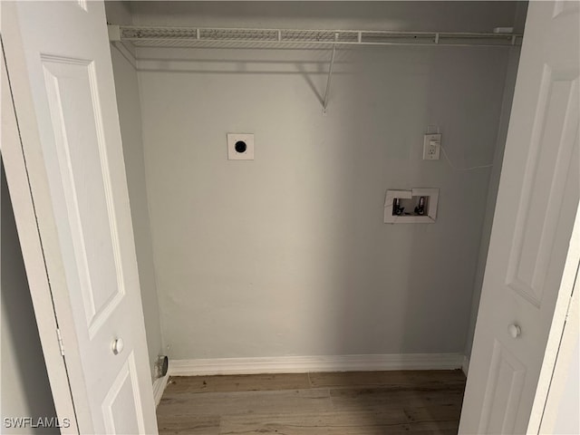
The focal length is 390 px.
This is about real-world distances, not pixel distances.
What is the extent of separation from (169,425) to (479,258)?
1805 millimetres

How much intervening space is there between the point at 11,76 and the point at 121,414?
0.91 metres

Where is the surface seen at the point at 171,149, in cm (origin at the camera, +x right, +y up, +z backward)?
(-56, 33, -185)

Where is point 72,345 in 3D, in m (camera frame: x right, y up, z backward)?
(-0.46, -0.27, -0.83)

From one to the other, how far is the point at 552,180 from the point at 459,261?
1.25 metres

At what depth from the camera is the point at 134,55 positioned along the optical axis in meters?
1.71

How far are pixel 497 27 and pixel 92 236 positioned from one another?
1851mm

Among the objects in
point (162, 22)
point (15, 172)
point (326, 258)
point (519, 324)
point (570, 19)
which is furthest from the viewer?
point (326, 258)

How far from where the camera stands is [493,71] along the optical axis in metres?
1.83

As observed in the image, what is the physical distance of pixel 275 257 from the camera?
2.06 metres

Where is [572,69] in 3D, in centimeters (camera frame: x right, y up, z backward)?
(63, 33, -87)

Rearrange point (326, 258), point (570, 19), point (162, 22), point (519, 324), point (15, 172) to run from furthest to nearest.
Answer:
point (326, 258), point (162, 22), point (519, 324), point (570, 19), point (15, 172)

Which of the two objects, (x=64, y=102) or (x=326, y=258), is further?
(x=326, y=258)

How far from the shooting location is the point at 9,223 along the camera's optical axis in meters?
0.86

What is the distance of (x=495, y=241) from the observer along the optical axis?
118 cm

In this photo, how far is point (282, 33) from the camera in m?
1.70

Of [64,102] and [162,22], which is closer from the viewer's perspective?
[64,102]

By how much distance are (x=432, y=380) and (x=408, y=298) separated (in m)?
0.50

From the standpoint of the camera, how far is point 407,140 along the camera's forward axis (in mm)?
1894

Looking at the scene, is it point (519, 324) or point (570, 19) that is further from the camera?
point (519, 324)

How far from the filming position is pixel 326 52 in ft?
5.80

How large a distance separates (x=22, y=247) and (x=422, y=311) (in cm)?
199

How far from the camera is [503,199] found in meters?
1.13
